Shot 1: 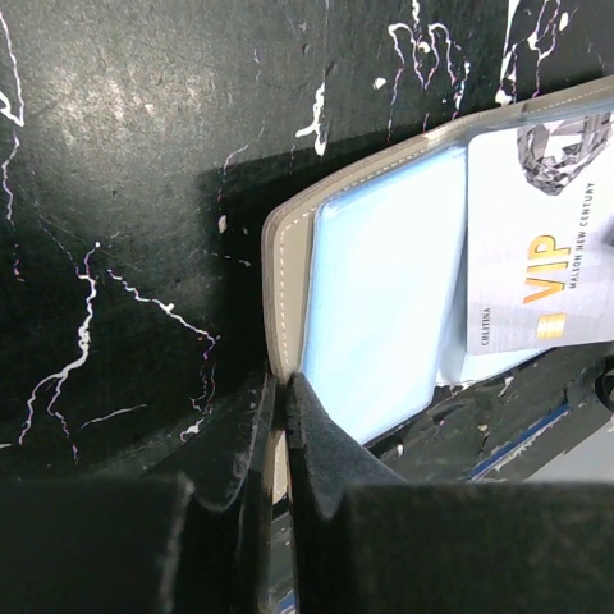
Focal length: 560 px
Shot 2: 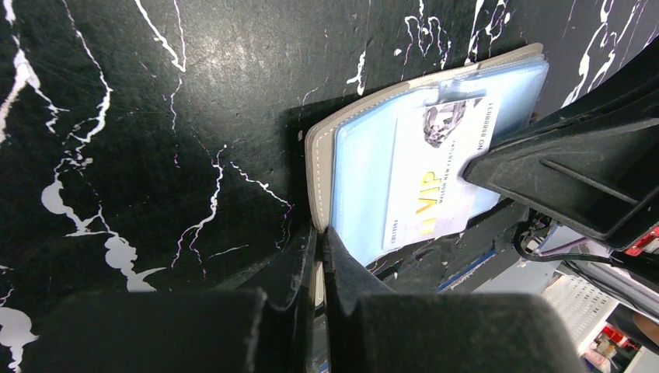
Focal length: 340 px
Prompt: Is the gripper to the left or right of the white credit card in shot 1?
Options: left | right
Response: left

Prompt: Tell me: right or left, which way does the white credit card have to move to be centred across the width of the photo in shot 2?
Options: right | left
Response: left

